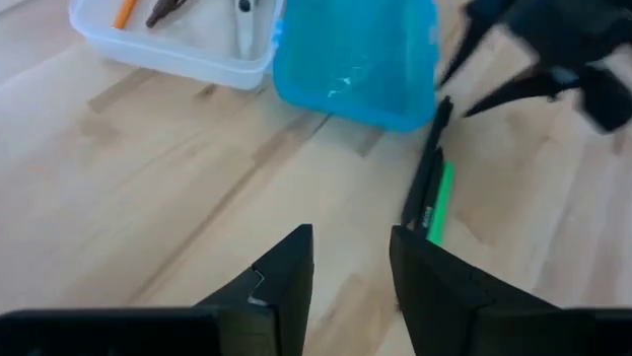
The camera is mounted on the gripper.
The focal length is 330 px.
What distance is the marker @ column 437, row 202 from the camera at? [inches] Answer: Around 10in.
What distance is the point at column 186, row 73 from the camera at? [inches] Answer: Around 10in.
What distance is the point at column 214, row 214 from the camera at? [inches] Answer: Around 9in.
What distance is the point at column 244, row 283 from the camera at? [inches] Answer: Around 3in.
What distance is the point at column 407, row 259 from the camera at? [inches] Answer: Around 3in.
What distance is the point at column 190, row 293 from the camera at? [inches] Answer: Around 8in.
